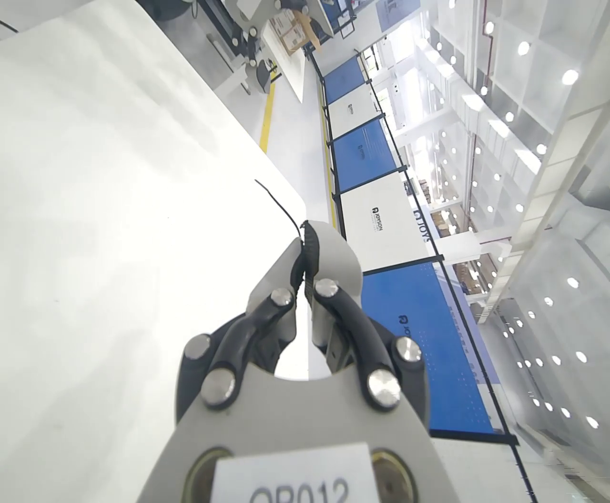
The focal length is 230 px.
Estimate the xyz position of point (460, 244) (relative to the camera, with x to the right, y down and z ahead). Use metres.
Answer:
(3.302, 0.084, 4.662)

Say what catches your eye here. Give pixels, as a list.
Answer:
- zip tie (280,205)

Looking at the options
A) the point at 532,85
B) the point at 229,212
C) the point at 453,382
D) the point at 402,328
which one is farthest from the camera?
the point at 532,85

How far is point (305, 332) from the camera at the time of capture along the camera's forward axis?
513 millimetres

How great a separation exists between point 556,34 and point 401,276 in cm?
377.6

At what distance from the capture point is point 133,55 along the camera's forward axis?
12.30 inches

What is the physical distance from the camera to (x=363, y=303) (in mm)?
2318

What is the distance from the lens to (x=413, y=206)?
8.033ft

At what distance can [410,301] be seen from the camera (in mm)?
2098

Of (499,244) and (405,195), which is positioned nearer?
(405,195)

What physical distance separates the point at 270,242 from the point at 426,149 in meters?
6.039

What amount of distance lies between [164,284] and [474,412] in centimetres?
222.7

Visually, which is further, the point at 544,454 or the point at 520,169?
the point at 544,454

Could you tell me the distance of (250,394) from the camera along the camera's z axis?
6.0 cm

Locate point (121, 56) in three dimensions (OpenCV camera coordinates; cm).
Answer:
(-26.2, -25.9, 29.7)

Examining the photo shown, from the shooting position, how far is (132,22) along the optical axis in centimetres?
32.5

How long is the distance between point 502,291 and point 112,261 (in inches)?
290.23

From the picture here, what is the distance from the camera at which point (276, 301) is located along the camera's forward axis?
0.275ft
